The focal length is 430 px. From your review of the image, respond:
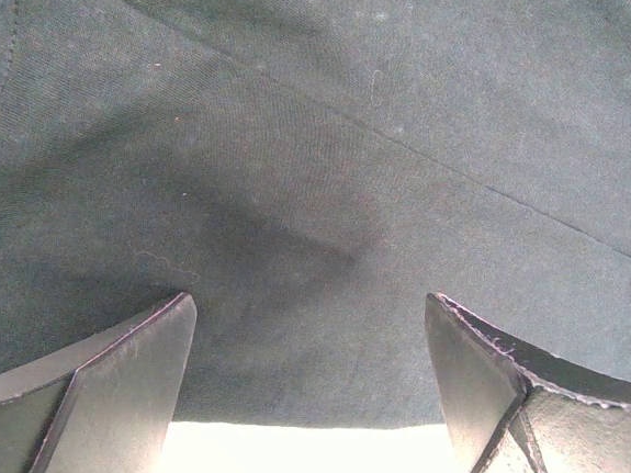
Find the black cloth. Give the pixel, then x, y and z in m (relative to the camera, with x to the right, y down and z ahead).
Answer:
[334, 184], at (0.007, -0.019, 0.159)

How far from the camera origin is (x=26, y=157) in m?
0.12

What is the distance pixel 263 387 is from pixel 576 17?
206 millimetres

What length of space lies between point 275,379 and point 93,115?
118 mm

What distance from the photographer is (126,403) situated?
0.325 feet

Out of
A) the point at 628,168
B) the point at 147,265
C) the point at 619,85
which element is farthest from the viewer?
the point at 628,168

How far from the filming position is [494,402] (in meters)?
0.09

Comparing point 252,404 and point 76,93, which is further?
point 252,404

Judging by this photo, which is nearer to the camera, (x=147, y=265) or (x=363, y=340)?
(x=147, y=265)

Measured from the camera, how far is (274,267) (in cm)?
16.0

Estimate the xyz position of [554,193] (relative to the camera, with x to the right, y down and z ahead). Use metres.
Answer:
(0.119, -0.021, 0.207)

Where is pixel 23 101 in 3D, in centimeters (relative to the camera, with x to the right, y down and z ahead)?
(-7.8, -3.6, 11.6)

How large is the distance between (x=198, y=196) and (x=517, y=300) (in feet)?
0.56

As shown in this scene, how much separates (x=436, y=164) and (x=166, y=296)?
115 millimetres

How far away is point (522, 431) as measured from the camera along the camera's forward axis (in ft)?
0.24

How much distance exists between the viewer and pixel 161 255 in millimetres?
143

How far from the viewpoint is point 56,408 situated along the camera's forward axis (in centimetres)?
7.4

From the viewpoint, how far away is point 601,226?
230 millimetres
